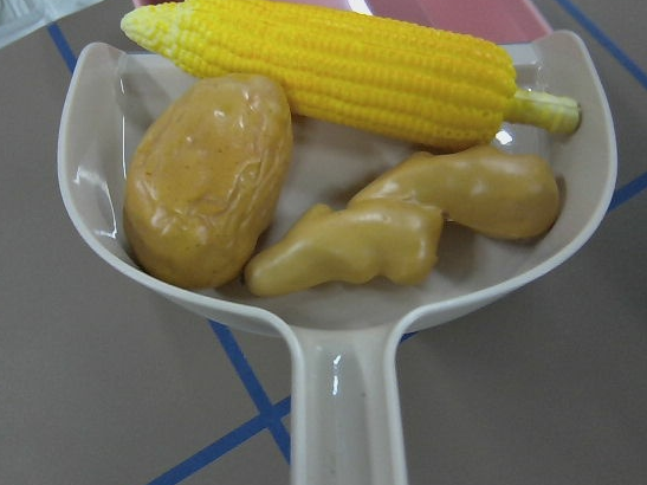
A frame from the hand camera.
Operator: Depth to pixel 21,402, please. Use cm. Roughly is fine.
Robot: around 37 cm
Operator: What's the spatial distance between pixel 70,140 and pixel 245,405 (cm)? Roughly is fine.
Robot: around 23 cm
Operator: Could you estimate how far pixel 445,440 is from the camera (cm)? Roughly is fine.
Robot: around 36 cm
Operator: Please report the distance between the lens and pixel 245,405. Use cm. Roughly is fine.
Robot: around 37 cm
